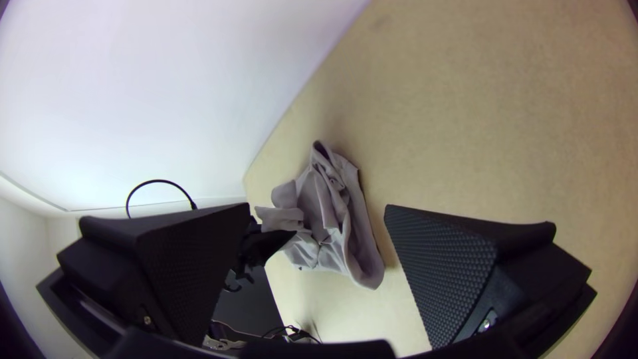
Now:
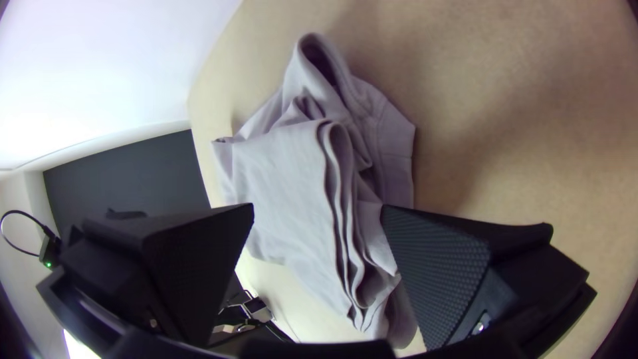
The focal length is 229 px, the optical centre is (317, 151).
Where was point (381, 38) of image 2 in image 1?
[343, 137]
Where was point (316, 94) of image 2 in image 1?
[321, 162]
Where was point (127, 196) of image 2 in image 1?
hidden
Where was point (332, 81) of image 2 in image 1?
[327, 157]
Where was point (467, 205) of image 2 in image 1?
[381, 194]
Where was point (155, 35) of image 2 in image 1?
[230, 132]
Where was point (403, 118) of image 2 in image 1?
[352, 166]
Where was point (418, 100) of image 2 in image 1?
[357, 158]
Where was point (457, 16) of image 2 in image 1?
[363, 124]
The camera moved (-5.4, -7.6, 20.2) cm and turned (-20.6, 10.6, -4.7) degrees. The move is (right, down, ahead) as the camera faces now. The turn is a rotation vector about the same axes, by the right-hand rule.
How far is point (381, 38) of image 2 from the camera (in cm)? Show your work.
In image 1: (343, 137)
Lens distortion: too large to triangulate
Depth ≈ 12.1 cm
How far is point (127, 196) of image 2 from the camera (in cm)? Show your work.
In image 1: hidden, so can't triangulate
Depth ≈ 120.5 cm
